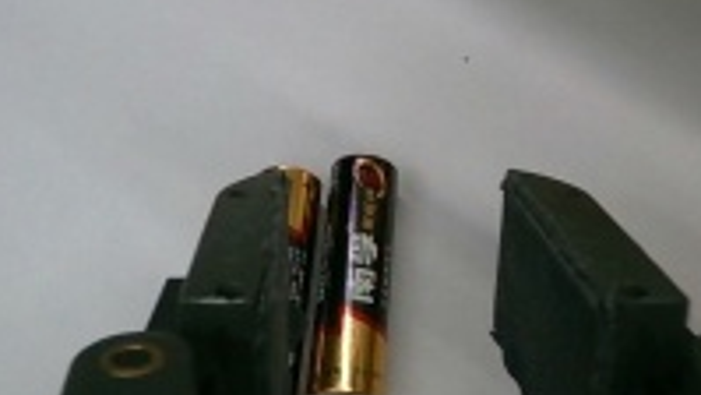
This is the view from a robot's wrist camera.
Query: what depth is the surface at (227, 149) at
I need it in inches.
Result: 6.8 inches
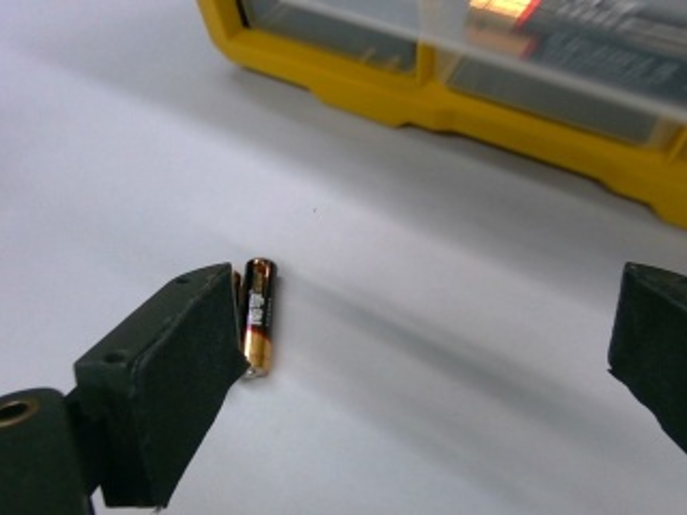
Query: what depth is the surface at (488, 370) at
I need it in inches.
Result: 6.9 inches
